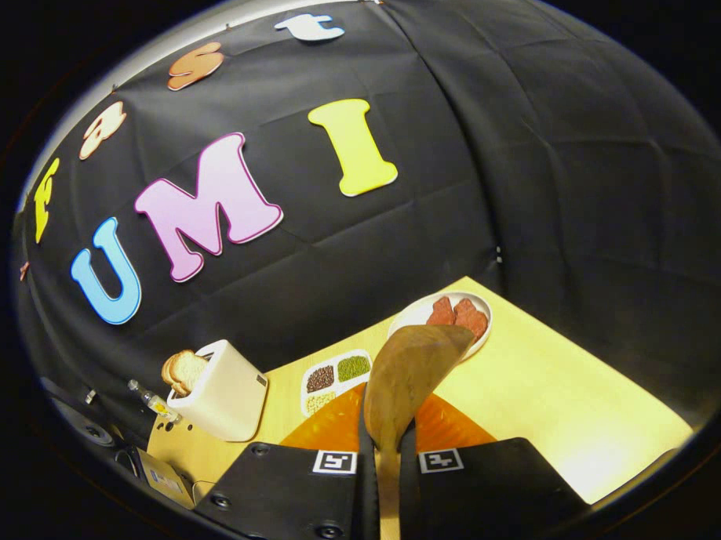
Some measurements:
### What distance separates the surface at (222, 124) from the surface at (447, 392), in millimetres?
819 mm

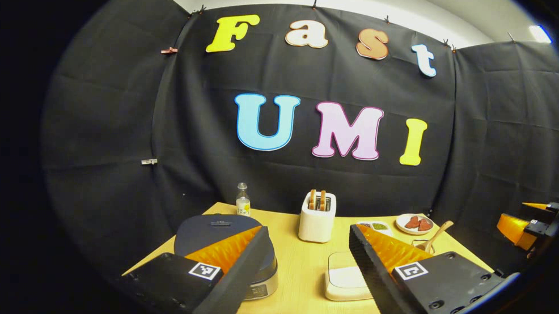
### What distance separates the white lidded box seen at (346, 277) from the surface at (437, 217), in millimetres?
720 mm

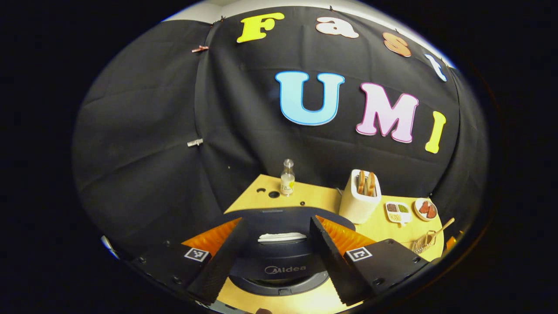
### What distance separates the toaster seen at (359, 205) from the surface at (366, 97), in millimetres?
547 mm

